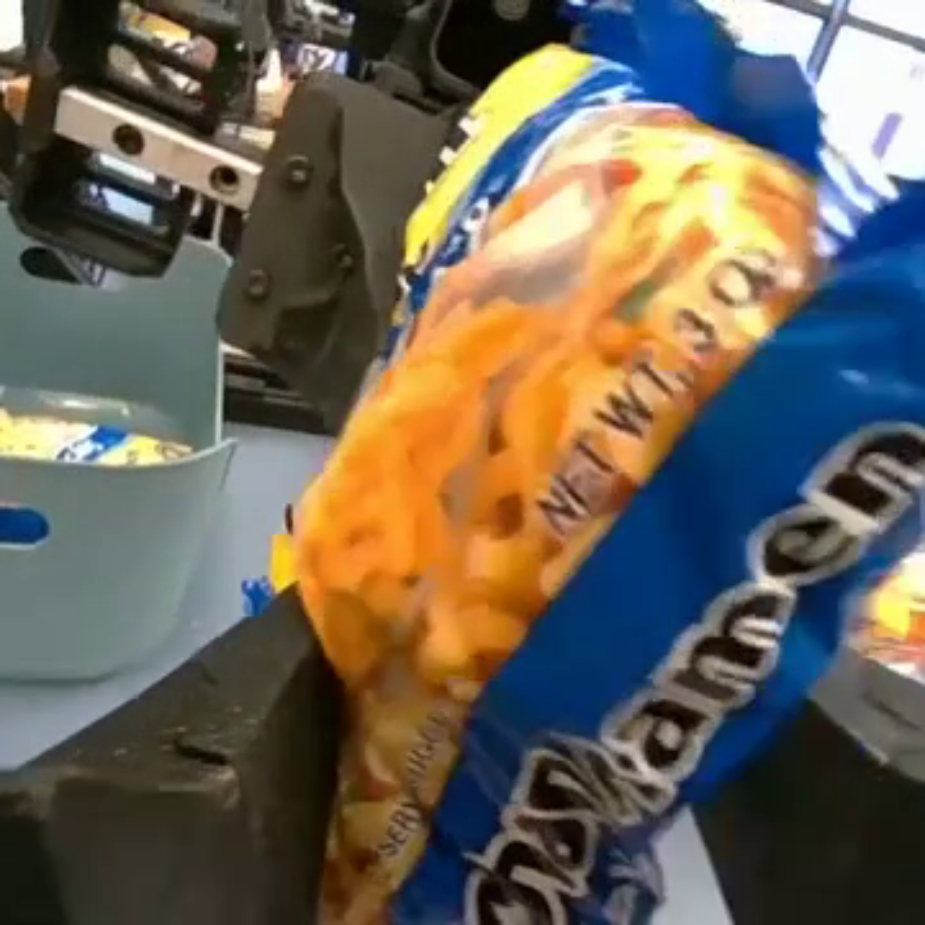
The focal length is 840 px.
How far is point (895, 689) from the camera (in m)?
0.07
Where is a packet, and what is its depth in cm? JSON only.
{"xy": [648, 440], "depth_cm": 6.5}
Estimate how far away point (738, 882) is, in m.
0.08
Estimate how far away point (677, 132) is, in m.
0.08
